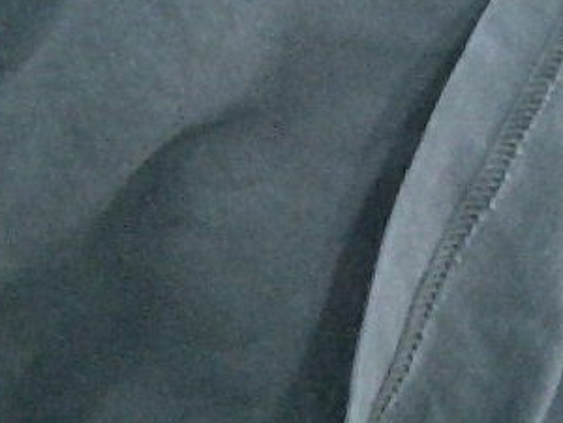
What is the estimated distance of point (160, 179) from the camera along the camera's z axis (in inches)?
7.25

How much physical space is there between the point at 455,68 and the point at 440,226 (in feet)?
0.13

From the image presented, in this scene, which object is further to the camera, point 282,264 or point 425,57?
point 425,57

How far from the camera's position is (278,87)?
19.5 cm

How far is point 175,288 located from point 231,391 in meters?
0.02

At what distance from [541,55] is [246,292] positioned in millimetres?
91

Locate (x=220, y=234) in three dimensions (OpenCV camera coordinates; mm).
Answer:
(-13, 5, 184)

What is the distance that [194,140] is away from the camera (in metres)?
0.19

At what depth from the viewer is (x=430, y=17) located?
0.21m

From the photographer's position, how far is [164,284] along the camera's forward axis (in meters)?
0.18

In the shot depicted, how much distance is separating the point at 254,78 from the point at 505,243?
66mm

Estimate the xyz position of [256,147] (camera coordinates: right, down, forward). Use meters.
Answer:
(-0.005, -0.014, 0.190)

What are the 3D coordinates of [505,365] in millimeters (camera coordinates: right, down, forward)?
(47, 32, 178)

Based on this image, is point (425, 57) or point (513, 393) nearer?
point (513, 393)

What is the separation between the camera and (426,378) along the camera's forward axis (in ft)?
0.58

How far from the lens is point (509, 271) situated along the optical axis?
0.18 m

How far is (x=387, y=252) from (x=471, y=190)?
0.97 inches

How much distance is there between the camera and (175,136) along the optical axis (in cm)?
18.6

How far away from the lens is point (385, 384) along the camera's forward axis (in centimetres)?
17.5

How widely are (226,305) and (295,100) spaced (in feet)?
0.16
